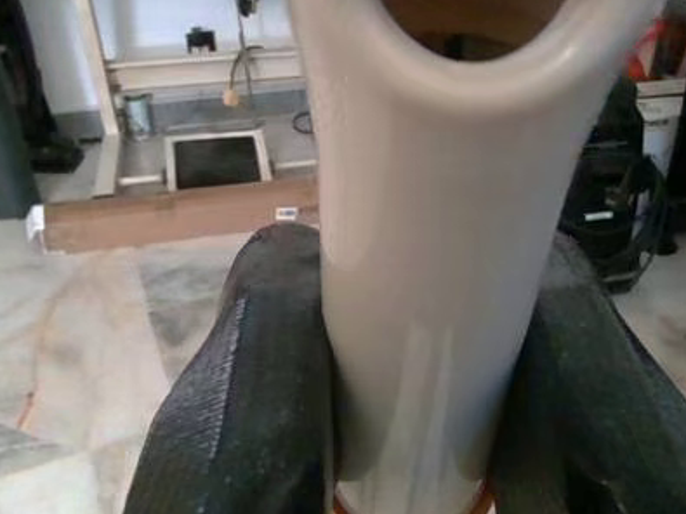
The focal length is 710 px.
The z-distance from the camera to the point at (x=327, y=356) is 7.3 cm.
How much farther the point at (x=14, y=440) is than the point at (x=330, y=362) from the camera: 100.6 cm.
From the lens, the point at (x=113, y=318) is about 130.3 cm away.
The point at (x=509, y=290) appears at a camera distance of 6.3 cm.
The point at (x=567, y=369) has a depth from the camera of 6.9 cm.
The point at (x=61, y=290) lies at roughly 136.6 cm from the camera.
